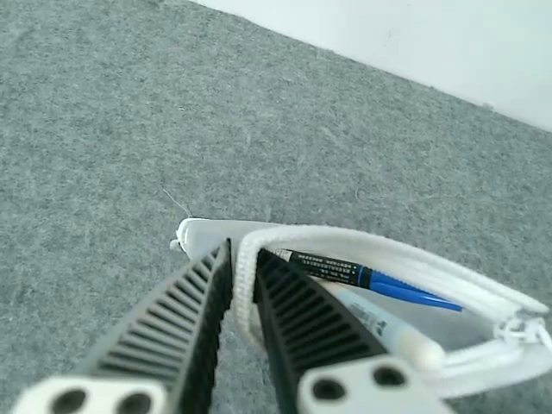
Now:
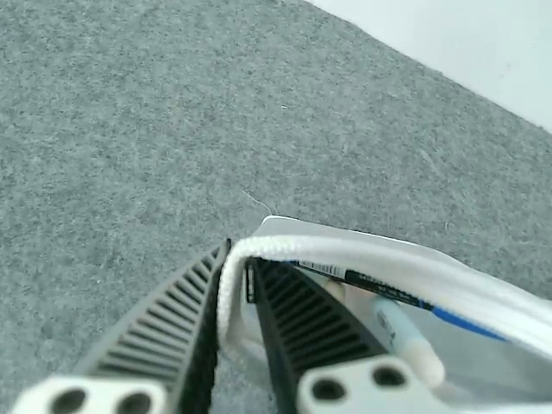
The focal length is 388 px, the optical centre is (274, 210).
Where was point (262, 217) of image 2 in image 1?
[178, 221]
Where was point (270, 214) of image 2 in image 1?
[186, 217]
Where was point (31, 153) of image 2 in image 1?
out of view
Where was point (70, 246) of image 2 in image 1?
out of view
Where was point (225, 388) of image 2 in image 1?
hidden
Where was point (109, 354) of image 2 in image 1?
on the gripper
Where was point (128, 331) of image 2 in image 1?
on the gripper
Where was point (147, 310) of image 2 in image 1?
on the gripper
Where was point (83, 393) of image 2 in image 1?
on the gripper
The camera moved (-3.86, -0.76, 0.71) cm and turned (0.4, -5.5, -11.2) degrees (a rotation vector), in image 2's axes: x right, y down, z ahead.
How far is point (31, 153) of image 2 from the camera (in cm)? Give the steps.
In image 1: out of view, so can't triangulate
Depth by eye ≈ 28.6 cm
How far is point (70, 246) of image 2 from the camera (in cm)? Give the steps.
In image 1: out of view, so can't triangulate
Depth by eye ≈ 26.4 cm
